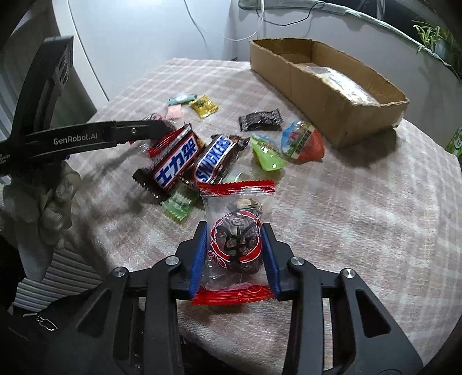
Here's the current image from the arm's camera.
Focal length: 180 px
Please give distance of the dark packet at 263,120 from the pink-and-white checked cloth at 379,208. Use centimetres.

16.2 centimetres

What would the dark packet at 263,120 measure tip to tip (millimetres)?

52 millimetres

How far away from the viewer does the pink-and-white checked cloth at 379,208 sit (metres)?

0.131 metres

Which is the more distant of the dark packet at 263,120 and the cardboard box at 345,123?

The dark packet

